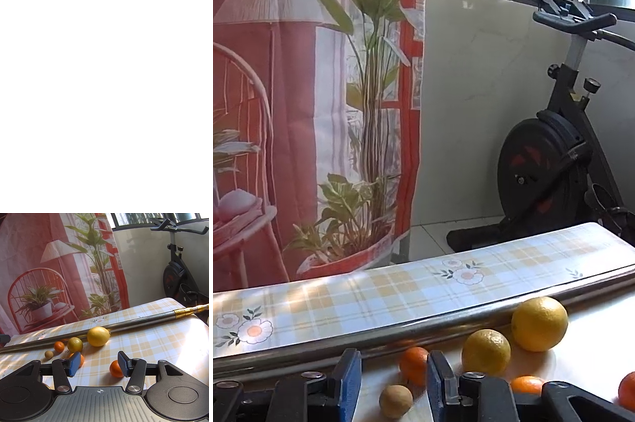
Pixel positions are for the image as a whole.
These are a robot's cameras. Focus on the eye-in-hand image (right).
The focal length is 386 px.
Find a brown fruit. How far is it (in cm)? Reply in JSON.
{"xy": [396, 401], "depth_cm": 29.9}
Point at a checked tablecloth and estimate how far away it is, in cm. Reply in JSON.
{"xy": [629, 289], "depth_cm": 46.2}
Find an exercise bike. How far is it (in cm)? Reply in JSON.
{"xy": [578, 166], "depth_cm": 108.6}
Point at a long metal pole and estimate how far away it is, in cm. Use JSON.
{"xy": [296, 356], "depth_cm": 33.1}
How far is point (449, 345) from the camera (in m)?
0.378
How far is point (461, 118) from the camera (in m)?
1.415
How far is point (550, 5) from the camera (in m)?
0.908
